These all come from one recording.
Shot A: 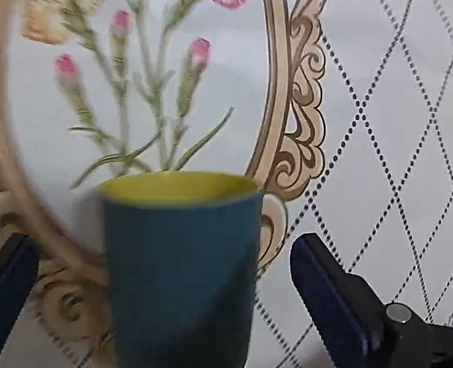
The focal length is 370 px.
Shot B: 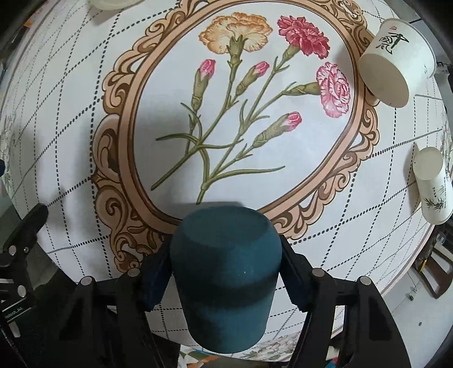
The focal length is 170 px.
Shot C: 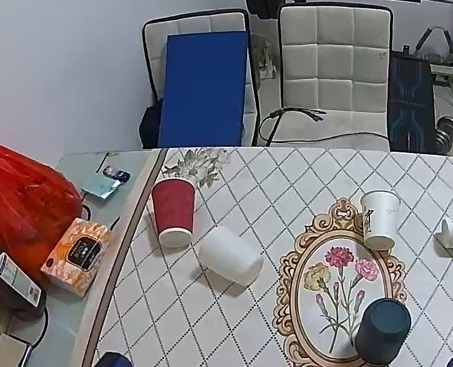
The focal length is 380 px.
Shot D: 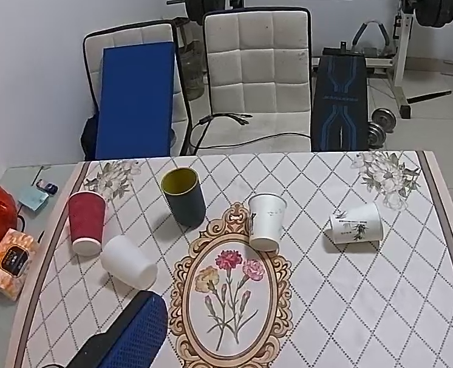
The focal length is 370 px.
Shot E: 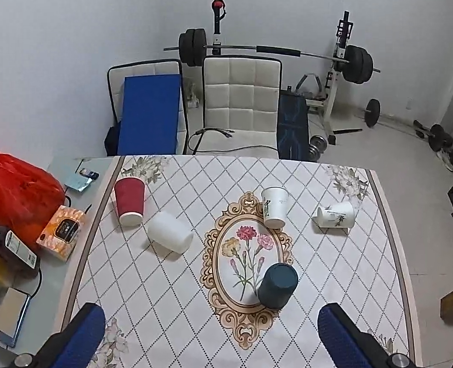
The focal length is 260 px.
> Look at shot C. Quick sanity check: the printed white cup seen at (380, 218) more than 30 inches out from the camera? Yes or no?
No
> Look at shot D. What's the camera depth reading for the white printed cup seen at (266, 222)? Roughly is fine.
26 inches.
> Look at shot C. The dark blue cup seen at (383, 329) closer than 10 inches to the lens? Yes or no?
No
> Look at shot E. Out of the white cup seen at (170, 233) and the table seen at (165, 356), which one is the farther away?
The white cup sits farther back.
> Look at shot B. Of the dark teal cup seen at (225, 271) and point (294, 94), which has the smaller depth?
The dark teal cup seen at (225, 271) sits closer.
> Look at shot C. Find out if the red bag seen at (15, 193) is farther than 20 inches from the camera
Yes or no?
Yes
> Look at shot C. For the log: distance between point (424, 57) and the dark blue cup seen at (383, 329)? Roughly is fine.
About 89 inches, straight-line.
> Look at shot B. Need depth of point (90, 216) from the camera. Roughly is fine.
Estimated at 5 inches.
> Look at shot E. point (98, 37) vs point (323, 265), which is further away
I'd go with point (98, 37).
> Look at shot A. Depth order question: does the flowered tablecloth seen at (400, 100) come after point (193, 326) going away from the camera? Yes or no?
Yes
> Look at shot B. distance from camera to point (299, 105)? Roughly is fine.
Close to 4 inches.
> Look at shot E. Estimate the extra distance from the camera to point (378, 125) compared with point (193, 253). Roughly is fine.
Depth difference is 72 inches.
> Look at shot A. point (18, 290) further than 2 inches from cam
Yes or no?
Yes
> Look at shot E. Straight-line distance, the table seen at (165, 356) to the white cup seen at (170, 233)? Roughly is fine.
Estimated: 11 inches.
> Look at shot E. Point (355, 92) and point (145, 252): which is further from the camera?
Point (355, 92) is farther.
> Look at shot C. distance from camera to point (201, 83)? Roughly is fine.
Point (201, 83) sits about 52 inches away.
